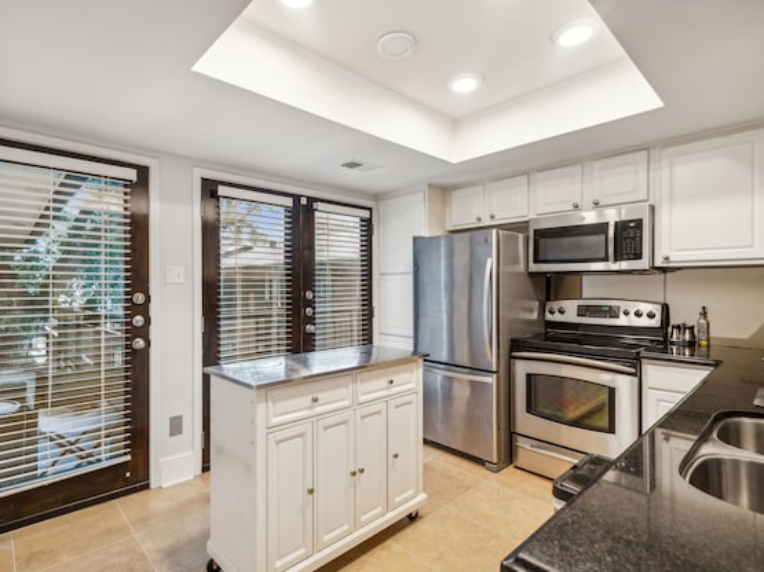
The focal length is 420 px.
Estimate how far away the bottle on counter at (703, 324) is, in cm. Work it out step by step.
Edge pixels: (702, 305), (702, 348)
True size ≈ 26.1 cm
Apparent size = 348 - 305 = 43 px
Distance = focal length · true size / apparent size = 420 · 26.1 / 43 = 254.9 cm
